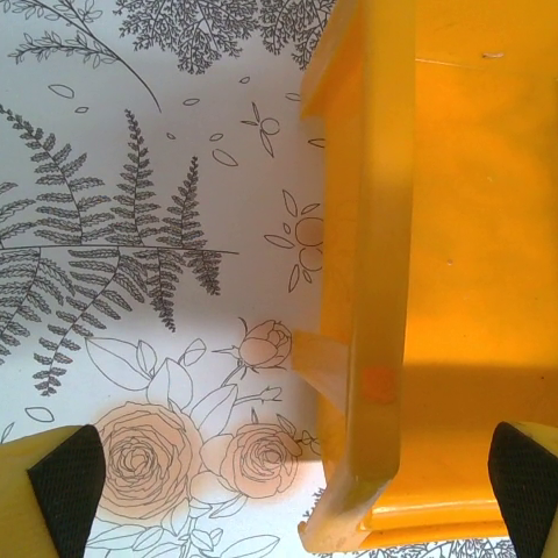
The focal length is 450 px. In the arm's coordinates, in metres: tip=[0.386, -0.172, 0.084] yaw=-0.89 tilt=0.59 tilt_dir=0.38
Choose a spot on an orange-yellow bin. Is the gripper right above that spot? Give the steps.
Orange-yellow bin: pixel (488, 295)
Going straight down, the gripper lands at: (258, 398)
Offset right in the picture ≈ 0.089 m
Offset up in the picture ≈ 0.036 m
Picture right, in the arm's axes = (cos(yaw), sin(yaw)) = (cos(-0.89), sin(-0.89)) = (0.629, -0.777)
Picture up, in the arm's axes = (-sin(yaw), cos(yaw)) = (0.777, 0.629)
Move = offset right × picture right + offset up × picture up = 0.089 × (0.629, -0.777) + 0.036 × (0.777, 0.629) = (0.084, -0.047) m
Goal = tip + move = (0.386, -0.172) + (0.084, -0.047) = (0.470, -0.219) m
Length of the move = √(0.084² + (-0.047)²) = 0.096 m
Lined up (within 0.02 m)? 0.096 ≥ 0.02, so no
